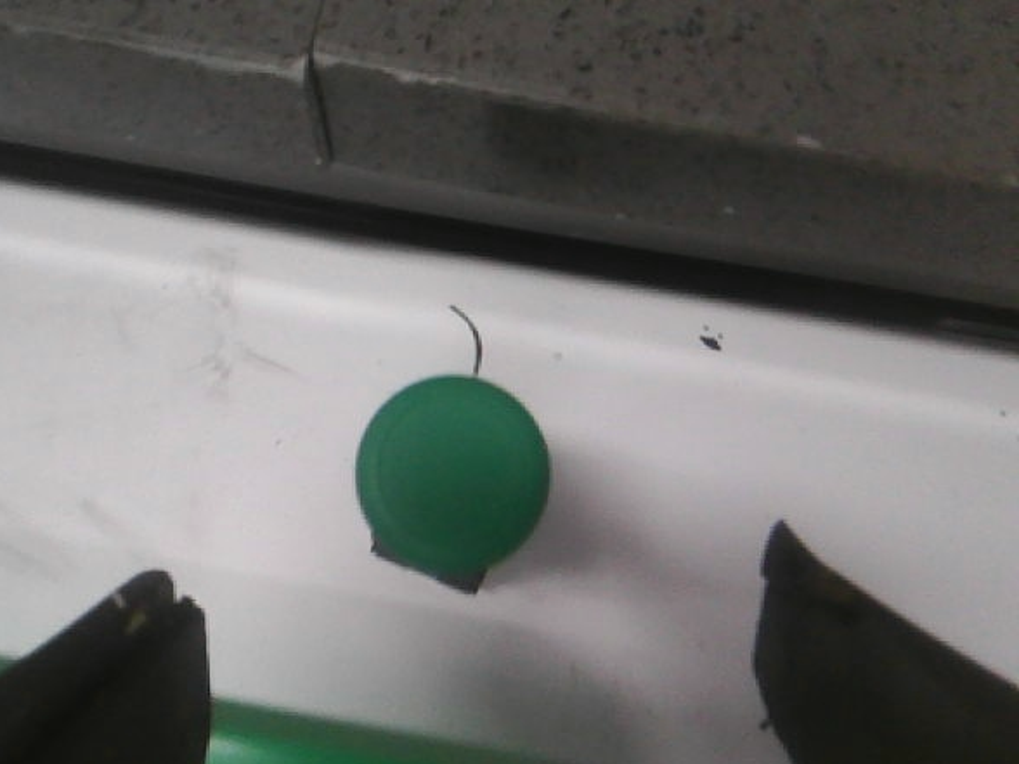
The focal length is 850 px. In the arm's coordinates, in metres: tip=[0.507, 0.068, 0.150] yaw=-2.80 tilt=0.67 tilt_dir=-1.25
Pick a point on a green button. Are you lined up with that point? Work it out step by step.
Green button: at (453, 477)
Spot straight below the gripper: (471, 648)
Gap right in the image ≈ -0.004 m
Gap up in the image ≈ 0.030 m
Image right, in the arm's axes = (cos(yaw), sin(yaw)) = (cos(-2.80), sin(-2.80)) = (-0.942, -0.335)
Image up, in the arm's axes = (-sin(yaw), cos(yaw)) = (0.335, -0.942)
Move = gap right · image right + gap up · image up = -0.004 · (-0.942, -0.335) + 0.030 · (0.335, -0.942) = (0.014, -0.027) m
Target = tip + move = (0.507, 0.068) + (0.014, -0.027) = (0.521, 0.041) m
Length of the move = √(0.014² + (-0.027)²) = 0.030 m
Lined up (within 0.02 m)? 0.030 ≥ 0.02, so no
